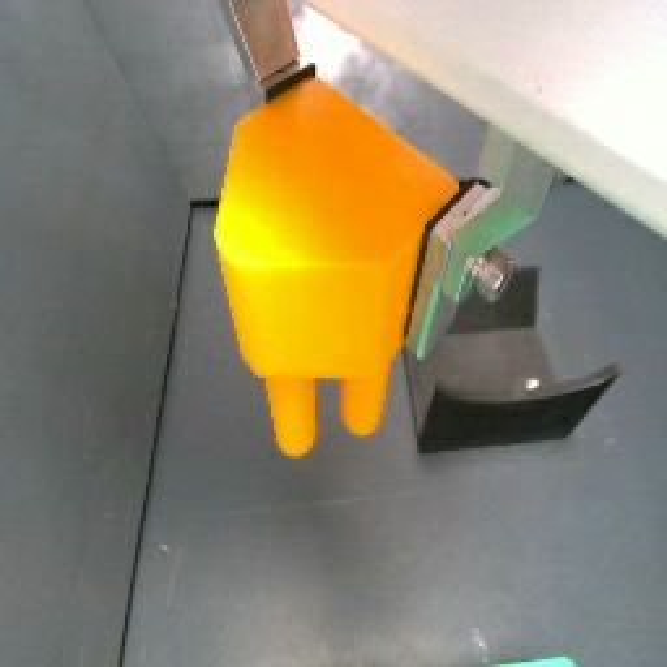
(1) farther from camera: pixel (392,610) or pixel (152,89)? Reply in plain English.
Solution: Pixel (152,89) sits farther back.
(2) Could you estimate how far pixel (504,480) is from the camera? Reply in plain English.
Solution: About 308 mm from the camera.
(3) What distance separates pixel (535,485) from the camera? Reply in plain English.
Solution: 305 mm.
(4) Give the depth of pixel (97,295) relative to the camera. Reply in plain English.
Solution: Looks like 319 mm.
